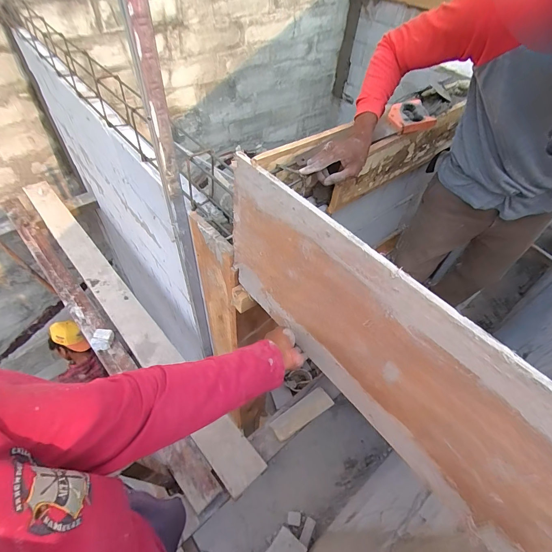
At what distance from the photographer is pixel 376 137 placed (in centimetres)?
81.9

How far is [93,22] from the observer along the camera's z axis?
1972 mm

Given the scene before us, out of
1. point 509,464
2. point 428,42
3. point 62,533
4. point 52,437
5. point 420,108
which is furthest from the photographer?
point 420,108

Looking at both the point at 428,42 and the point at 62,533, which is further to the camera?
the point at 428,42

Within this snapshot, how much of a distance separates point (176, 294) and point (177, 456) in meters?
0.70

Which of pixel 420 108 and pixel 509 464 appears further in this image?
pixel 420 108

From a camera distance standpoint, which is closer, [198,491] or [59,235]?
[198,491]

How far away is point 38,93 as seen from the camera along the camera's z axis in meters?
1.88

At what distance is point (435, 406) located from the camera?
0.43 meters

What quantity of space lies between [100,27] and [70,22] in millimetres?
282

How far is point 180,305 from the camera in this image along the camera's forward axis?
1.62 m

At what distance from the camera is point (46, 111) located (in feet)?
6.49

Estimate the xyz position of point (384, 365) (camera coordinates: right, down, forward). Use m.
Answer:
(0.164, 0.134, 0.476)

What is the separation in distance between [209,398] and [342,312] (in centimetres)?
23.7

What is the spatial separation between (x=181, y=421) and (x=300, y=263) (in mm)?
300

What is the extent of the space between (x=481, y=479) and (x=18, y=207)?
2713 millimetres

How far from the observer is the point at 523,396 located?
323 millimetres

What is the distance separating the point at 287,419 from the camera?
4.327 feet

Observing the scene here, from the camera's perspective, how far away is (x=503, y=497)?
1.312 ft

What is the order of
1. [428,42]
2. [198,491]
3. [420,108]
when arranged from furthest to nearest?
[198,491]
[420,108]
[428,42]

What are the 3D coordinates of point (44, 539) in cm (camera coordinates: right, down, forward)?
(-15.5, 17.7, 21.2)

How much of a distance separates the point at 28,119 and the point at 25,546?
100.26 inches

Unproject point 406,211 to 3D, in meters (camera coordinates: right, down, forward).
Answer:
(0.576, -0.283, 1.388)
